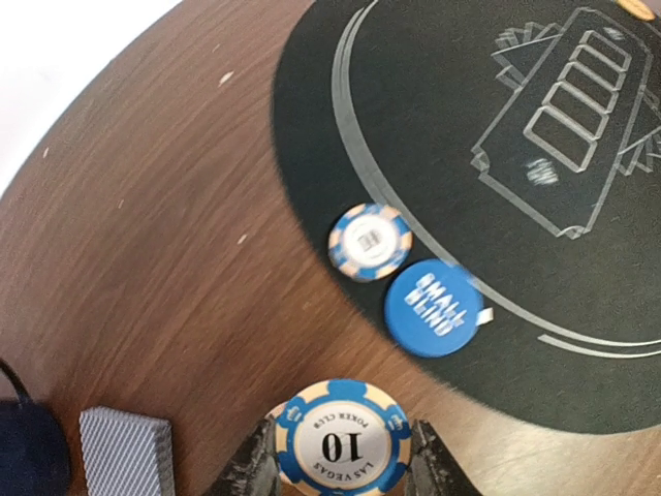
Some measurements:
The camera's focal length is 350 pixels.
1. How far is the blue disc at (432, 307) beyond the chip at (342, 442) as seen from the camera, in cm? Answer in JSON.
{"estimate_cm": 8.2}
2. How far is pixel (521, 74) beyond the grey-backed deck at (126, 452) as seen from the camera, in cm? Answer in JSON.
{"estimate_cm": 5.5}
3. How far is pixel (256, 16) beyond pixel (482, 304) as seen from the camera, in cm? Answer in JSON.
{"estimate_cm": 9.3}
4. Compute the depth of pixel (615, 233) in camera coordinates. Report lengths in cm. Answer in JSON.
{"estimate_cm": 17.0}
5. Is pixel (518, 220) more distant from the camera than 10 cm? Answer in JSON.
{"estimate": true}
